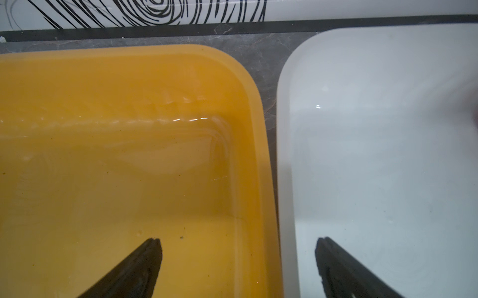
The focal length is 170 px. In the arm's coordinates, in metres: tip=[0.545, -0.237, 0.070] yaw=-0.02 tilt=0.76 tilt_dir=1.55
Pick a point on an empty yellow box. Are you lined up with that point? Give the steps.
Empty yellow box: pixel (129, 54)
Where the gripper would land if it went straight down: (237, 230)
Offset right in the image ≈ -0.074 m
Offset up in the image ≈ 0.115 m
Image right, in the arm's axes = (cos(yaw), sin(yaw)) = (cos(-0.02), sin(-0.02)) = (1.000, -0.020)
Image up, in the arm's axes = (-sin(yaw), cos(yaw)) = (0.020, 1.000)
Move = offset right × image right + offset up × image up = -0.074 × (1.000, -0.020) + 0.115 × (0.020, 1.000) = (-0.072, 0.116) m
Target = tip + move = (0.545, -0.237) + (-0.072, 0.116) = (0.473, -0.121) m
Distance to move = √((-0.072)² + 0.116²) = 0.137 m
Lined up (within 0.02 m)? 0.137 ≥ 0.02, so no
